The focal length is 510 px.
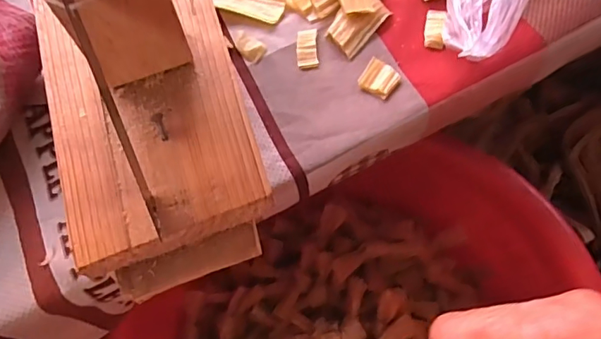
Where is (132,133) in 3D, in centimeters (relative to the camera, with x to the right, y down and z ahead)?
(-7.6, -1.6, 23.0)

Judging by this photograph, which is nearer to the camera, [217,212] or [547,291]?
[217,212]

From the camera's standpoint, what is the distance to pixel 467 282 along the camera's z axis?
435 millimetres

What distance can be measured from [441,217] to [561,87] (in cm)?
36.1

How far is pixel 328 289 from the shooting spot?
43.2 centimetres

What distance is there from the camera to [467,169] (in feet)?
1.20

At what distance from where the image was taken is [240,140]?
0.23 meters

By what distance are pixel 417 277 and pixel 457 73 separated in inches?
8.55

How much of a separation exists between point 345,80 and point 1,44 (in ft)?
0.58

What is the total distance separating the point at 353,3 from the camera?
29.0 centimetres

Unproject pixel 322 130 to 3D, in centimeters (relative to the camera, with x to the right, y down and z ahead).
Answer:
(1.1, -2.1, 27.2)

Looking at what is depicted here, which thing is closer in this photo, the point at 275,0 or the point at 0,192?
the point at 0,192

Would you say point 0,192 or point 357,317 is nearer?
point 0,192

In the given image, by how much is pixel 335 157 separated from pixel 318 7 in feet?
0.30

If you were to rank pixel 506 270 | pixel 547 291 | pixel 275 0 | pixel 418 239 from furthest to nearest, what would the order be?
pixel 418 239, pixel 506 270, pixel 547 291, pixel 275 0

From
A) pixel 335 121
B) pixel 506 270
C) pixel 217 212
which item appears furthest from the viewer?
pixel 506 270

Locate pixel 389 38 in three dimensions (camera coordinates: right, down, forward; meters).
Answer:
(0.051, -0.075, 0.292)

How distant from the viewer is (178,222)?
216 millimetres

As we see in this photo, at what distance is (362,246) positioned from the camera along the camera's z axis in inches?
16.82

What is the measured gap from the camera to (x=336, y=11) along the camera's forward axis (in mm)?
295

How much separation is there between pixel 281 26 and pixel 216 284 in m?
0.23

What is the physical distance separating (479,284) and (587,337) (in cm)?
29.4

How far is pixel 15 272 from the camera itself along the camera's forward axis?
252 mm
